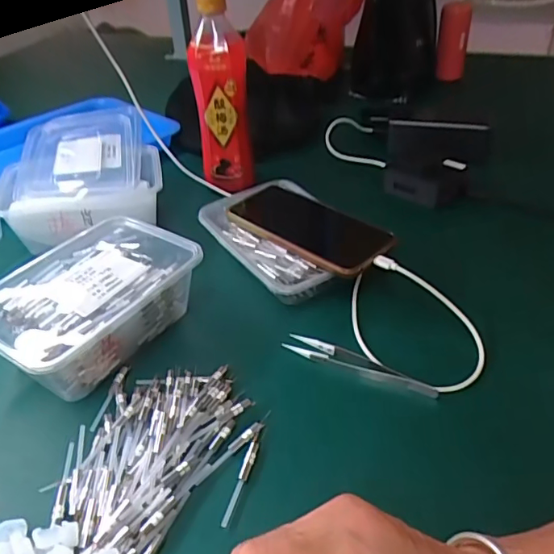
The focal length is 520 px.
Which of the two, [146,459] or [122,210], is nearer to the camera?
[146,459]

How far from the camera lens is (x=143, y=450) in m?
0.354

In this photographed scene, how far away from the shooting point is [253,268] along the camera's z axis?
0.493 meters

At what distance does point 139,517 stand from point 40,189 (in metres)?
0.377

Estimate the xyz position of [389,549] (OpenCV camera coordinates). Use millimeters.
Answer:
(41, 99, 190)

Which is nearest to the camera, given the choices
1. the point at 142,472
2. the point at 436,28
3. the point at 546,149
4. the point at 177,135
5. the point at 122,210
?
the point at 142,472

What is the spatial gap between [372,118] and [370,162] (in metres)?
0.167

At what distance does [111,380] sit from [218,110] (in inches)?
13.18

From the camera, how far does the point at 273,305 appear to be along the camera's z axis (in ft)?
1.578

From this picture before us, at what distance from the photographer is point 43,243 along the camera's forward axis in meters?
0.561

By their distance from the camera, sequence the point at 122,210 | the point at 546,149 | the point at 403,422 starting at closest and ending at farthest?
1. the point at 403,422
2. the point at 122,210
3. the point at 546,149

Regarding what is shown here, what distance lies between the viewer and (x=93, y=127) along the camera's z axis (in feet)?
2.101

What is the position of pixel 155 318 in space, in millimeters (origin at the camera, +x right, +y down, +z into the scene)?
(-103, 35, 441)

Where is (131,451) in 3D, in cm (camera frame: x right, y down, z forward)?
(-9.9, 11.9, 35.5)

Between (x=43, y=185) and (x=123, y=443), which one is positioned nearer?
(x=123, y=443)

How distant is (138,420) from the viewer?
0.373m

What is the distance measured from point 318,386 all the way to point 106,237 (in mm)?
237

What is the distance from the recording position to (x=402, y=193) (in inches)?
25.18

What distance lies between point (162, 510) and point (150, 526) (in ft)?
0.040

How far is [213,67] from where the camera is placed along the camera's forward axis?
57.7cm

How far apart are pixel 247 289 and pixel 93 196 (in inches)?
7.89

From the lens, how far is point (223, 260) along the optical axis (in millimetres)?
512
